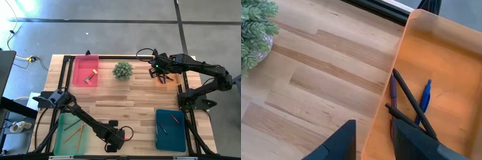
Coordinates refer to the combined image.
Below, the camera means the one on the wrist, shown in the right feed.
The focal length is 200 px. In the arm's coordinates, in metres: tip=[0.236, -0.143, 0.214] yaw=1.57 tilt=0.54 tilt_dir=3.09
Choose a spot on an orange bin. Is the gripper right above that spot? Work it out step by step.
Orange bin: at (475, 94)
Going straight down, the gripper lands at: (361, 130)
Offset right in the picture ≈ 0.212 m
Offset up in the picture ≈ 0.066 m
Picture right, in the arm's axes = (cos(yaw), sin(yaw)) = (cos(1.57), sin(1.57)) = (0.001, 1.000)
Picture up, in the arm's axes = (-sin(yaw), cos(yaw)) = (-1.000, 0.001)
Move = offset right × picture right + offset up × picture up = 0.212 × (0.001, 1.000) + 0.066 × (-1.000, 0.001) = (-0.066, 0.212) m
Goal = tip + move = (0.236, -0.143) + (-0.066, 0.212) = (0.170, 0.069) m
Length of the move = √((-0.066)² + 0.212²) = 0.222 m
Lined up (within 0.02 m)? 0.222 ≥ 0.02, so no
